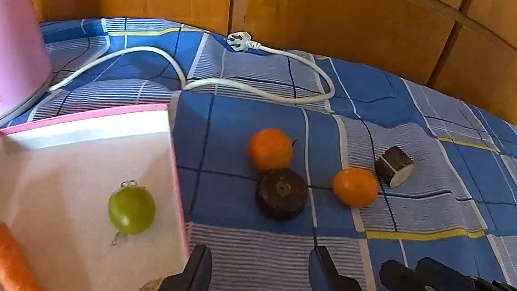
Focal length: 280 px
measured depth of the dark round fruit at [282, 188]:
207 mm
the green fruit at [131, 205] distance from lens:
163 mm
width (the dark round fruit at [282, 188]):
41 mm
